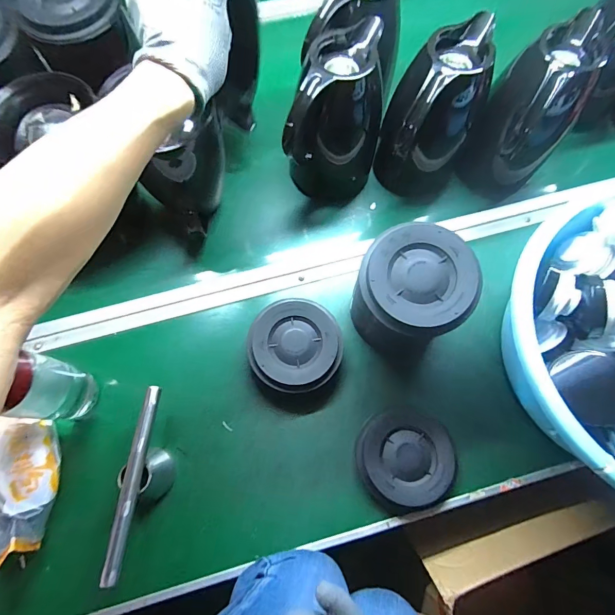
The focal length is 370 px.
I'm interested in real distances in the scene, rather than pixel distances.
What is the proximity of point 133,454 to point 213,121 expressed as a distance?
0.402 m

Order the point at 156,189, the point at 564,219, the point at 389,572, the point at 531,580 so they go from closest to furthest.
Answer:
1. the point at 564,219
2. the point at 156,189
3. the point at 389,572
4. the point at 531,580

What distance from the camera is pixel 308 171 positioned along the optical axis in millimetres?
549

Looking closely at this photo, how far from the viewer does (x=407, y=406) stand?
485 millimetres

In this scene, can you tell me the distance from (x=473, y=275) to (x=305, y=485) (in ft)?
1.026

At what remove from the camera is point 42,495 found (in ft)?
1.375

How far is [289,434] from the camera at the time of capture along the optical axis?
47.9cm

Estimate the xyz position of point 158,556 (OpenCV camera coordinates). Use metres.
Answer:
(-0.180, 0.300, 0.441)

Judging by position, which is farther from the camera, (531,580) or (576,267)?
(531,580)

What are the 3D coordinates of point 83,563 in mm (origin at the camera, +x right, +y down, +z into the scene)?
(-266, 304, 432)

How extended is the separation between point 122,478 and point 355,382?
0.300 meters

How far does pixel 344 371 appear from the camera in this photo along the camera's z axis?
1.679ft

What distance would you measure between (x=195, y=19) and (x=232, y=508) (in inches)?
20.01

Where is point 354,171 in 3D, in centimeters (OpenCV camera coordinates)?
(7.0, -20.3, 56.1)

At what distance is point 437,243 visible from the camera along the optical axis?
0.393m

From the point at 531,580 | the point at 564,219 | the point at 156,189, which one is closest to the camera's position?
the point at 564,219

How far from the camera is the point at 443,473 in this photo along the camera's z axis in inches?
17.76

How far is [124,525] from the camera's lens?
39.2cm

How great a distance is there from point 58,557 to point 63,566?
11 mm

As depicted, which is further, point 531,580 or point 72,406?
point 531,580

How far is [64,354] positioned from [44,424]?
91mm

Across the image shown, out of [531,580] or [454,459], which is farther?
[531,580]

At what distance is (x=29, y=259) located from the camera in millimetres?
218
